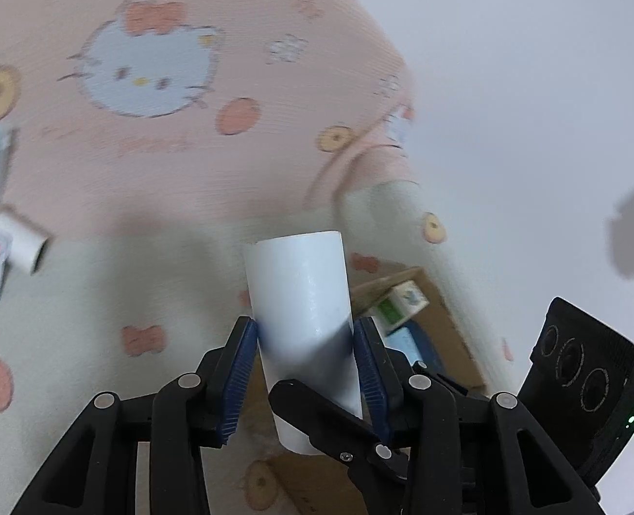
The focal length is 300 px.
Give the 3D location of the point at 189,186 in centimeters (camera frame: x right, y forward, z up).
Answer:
(-18.9, 40.5, 10.4)

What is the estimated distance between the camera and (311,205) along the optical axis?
599 mm

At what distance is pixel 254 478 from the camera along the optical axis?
0.274m

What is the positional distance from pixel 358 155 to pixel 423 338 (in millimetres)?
348

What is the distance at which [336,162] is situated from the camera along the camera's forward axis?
21.91 inches

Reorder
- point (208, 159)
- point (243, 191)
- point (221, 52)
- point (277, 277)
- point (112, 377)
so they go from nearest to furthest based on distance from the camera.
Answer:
point (277, 277), point (112, 377), point (221, 52), point (208, 159), point (243, 191)

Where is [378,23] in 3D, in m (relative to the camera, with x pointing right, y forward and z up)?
(0.105, 0.381, 0.392)

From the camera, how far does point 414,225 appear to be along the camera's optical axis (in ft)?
1.641

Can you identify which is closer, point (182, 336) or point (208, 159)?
point (182, 336)

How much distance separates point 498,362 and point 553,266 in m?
0.257

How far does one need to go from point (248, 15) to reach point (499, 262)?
1.977 ft

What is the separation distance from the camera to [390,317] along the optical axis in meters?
0.400

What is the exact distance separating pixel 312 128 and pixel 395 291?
312 millimetres

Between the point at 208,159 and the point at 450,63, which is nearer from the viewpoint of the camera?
the point at 208,159

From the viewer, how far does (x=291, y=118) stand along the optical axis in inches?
17.91

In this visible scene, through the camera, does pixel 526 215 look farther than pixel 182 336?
Yes

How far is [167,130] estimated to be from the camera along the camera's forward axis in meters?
0.332

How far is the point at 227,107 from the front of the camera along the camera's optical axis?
1.217 ft

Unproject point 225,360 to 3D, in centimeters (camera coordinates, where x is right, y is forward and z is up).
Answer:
(-2.9, 9.0, -3.3)

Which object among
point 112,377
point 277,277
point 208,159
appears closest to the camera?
point 277,277

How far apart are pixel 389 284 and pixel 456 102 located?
0.462m

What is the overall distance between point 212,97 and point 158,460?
408 millimetres

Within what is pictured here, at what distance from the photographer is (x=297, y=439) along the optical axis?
117mm
